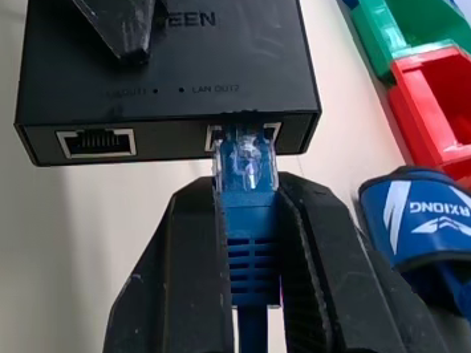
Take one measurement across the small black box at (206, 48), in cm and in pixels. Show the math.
Real size ≈ 6.0 cm
Edges: (22, 58), (307, 44)
Size in pixels = √((307 - 22)² + (58 - 44)²) = 285 px
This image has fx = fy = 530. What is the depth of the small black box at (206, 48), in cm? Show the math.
Depth = focal length × real size / size in pixels = 530 × 6.0 / 285 = 11.2 cm
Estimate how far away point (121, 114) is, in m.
0.104
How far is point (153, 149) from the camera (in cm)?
11.4
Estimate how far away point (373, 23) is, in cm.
53.0
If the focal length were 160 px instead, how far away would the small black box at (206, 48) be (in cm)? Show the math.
Depth = focal length × real size / size in pixels = 160 × 6.0 / 285 = 3.4 cm
